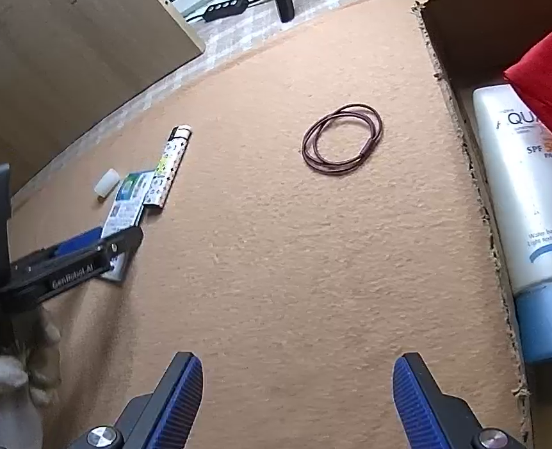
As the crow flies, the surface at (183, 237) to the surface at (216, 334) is 8.9cm.
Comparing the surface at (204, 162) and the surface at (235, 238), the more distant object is the surface at (204, 162).
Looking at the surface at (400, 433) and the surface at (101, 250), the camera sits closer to the surface at (400, 433).
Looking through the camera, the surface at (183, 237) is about 30.4cm away.
